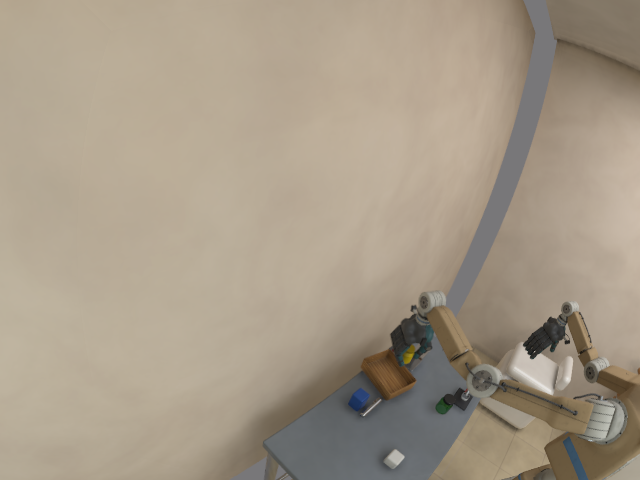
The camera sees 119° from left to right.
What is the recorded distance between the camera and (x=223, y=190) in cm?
53.9

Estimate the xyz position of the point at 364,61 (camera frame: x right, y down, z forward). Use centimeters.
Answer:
(10.2, -40.7, 62.0)

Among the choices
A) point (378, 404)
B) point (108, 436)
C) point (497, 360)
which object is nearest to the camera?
point (108, 436)

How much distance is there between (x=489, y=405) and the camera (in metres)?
1.87

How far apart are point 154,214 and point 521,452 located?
8.583ft

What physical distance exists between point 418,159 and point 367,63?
470mm

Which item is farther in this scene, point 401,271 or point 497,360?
point 497,360

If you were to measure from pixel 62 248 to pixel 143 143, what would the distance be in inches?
8.15

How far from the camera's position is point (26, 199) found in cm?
28.7

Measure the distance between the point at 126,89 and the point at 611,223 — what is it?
261.5 centimetres

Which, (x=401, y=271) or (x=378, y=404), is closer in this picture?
(x=378, y=404)

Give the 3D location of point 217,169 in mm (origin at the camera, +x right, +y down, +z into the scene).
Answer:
(-179, -123, 509)

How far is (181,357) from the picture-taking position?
0.65 meters

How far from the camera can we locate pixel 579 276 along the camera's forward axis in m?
1.75

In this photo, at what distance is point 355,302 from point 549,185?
1784 mm

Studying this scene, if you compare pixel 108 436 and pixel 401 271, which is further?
pixel 401 271

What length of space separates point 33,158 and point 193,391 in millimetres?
703

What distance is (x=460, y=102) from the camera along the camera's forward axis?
106.5 centimetres

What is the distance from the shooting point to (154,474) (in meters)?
0.78

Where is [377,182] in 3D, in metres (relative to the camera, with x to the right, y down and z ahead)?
(0.171, -0.171, 0.895)

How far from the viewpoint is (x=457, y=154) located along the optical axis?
1.27 meters

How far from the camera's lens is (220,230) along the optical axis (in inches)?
22.69

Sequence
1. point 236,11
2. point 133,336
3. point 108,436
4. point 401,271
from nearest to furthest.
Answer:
point 236,11, point 133,336, point 108,436, point 401,271
